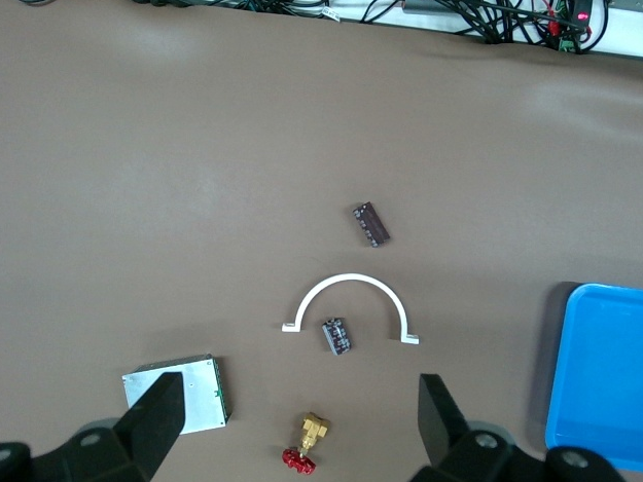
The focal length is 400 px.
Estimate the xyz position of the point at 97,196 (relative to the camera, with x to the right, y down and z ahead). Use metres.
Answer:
(-0.331, -0.065, 0.589)

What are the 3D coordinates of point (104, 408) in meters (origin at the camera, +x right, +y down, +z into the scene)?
(-0.324, 0.250, 0.592)

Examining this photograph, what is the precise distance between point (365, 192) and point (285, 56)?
23.4cm

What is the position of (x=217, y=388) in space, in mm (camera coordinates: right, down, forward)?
(-146, 209, 560)

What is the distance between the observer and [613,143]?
594mm

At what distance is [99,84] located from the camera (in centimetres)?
58.7

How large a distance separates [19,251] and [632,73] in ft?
3.128

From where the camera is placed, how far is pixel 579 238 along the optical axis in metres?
0.595

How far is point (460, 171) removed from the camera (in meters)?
0.593

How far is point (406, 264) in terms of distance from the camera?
59.4 cm

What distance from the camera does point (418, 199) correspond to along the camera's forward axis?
1.946 ft

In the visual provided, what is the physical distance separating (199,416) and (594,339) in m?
0.597

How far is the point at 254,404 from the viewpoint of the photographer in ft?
1.952

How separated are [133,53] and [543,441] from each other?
849 millimetres

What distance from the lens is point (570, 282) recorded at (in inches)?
23.44

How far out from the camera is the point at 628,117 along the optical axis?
594mm

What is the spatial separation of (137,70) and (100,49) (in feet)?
0.202

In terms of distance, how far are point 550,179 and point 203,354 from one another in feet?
1.917
